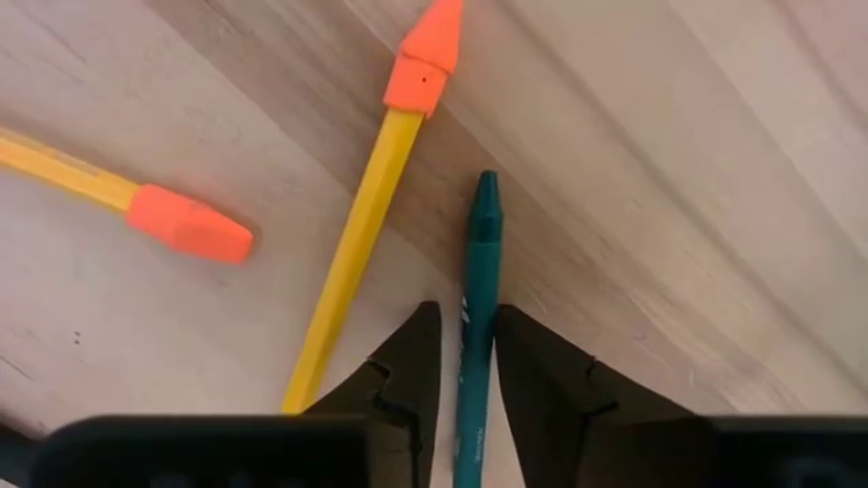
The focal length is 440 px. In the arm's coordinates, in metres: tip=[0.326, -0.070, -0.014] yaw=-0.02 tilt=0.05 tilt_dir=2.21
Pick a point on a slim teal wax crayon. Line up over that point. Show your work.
Slim teal wax crayon: at (472, 326)
Going straight down, the gripper lands at: (472, 323)
Error right in the image ≈ -0.001 m
Error up in the image ≈ 0.005 m
Image right, in the arm's axes = (cos(yaw), sin(yaw)) = (cos(-0.02), sin(-0.02)) = (1.000, -0.020)
Image up, in the arm's axes = (-sin(yaw), cos(yaw)) = (0.020, 1.000)
Move = error right × image right + error up × image up = -0.001 × (1.000, -0.020) + 0.005 × (0.020, 1.000) = (-0.001, 0.005) m
New position = tip + move = (0.326, -0.070) + (-0.001, 0.005) = (0.325, -0.065) m
Distance to move = √((-0.001)² + 0.005²) = 0.005 m
Already lined up (within 0.02 m)? 0.005 < 0.02, so yes
